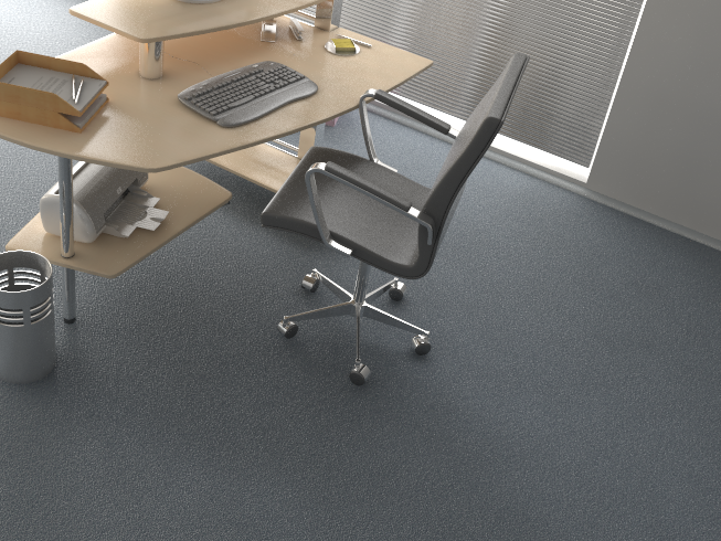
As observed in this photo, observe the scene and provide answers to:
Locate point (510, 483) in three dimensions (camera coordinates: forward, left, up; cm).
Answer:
(302, -45, -64)

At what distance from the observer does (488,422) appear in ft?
10.5

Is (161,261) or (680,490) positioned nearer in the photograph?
(680,490)

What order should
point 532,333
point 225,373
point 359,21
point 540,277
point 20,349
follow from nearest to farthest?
point 20,349, point 225,373, point 532,333, point 540,277, point 359,21

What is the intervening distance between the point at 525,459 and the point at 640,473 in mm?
364

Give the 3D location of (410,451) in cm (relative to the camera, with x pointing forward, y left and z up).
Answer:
(306, -15, -55)

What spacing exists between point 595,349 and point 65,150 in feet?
6.50

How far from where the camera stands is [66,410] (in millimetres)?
2968

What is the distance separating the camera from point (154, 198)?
11.2ft

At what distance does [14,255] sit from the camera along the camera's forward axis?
2965 mm

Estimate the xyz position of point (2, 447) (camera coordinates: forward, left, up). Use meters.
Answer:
(2.81, 1.04, -0.52)

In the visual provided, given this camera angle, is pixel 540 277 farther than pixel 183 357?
Yes

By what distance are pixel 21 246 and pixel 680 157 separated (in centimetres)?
268

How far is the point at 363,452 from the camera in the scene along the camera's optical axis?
119 inches

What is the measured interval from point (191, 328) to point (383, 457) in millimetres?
818

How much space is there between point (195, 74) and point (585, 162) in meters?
1.98

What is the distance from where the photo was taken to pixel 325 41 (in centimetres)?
364

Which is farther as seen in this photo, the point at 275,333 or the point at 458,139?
the point at 275,333

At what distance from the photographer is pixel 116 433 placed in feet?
9.60

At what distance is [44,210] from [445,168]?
1.31 m

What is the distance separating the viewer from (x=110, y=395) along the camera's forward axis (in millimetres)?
3044

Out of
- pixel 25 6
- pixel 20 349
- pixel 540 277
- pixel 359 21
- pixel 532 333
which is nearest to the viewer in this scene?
pixel 20 349

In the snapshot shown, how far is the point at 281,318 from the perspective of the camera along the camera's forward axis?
11.4 ft
